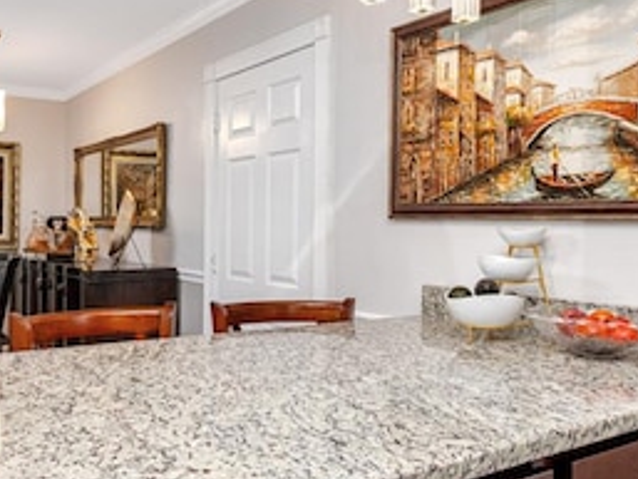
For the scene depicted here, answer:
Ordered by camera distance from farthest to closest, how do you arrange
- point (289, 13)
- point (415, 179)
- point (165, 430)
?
point (289, 13)
point (415, 179)
point (165, 430)

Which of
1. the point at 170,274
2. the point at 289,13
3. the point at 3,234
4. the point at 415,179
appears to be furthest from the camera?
the point at 3,234

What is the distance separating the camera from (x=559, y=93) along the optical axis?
2.14 metres

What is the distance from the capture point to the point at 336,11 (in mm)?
2997

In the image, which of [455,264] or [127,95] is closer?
[455,264]

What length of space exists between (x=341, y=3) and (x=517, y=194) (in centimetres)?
121

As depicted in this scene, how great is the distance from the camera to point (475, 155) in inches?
92.8

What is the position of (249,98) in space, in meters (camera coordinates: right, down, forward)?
(-0.36, -0.67, 3.50)

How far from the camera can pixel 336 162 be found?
9.66 feet

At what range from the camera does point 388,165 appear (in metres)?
2.68

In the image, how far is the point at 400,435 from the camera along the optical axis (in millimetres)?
959

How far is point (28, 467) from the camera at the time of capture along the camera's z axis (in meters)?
0.76

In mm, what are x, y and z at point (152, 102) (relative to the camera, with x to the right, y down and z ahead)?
(-1063, -841, 4467)

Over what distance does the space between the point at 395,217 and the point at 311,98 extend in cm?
74

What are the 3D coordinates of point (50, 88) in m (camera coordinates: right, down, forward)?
(-2.23, -1.24, 5.78)

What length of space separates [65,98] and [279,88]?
10.8 ft

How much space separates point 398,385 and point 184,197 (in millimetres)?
3005

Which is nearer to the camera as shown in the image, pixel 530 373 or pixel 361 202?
pixel 530 373

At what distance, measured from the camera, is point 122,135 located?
4820 mm

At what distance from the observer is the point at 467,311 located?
5.92 ft

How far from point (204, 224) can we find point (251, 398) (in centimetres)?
276

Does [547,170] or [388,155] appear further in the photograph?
[388,155]

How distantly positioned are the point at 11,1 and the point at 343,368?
319cm
